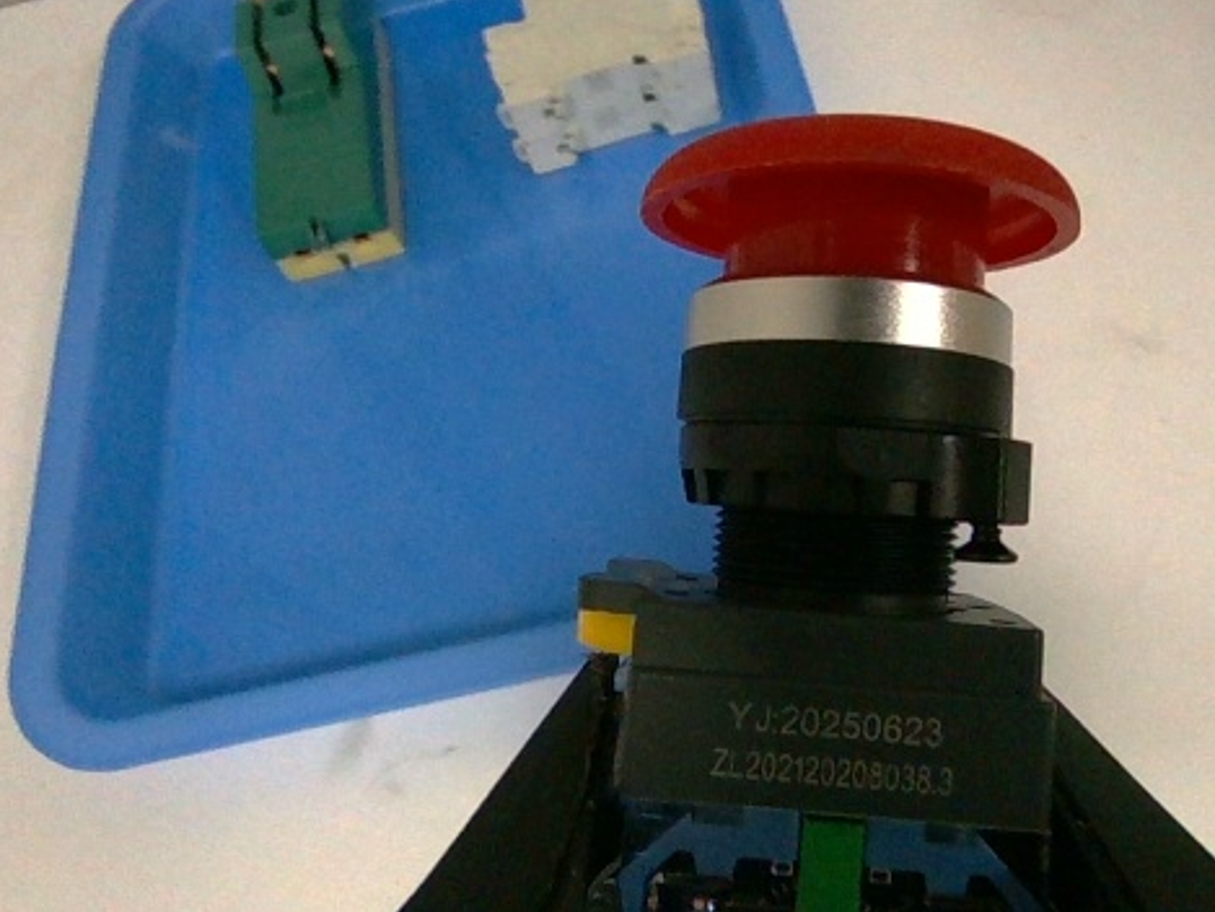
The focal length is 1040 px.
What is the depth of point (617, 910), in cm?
7.7
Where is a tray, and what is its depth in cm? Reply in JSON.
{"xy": [208, 586], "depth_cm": 33.0}
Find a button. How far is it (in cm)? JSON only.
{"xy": [858, 224], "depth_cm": 7.9}
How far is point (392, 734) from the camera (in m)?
0.300
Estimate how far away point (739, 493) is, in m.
0.079
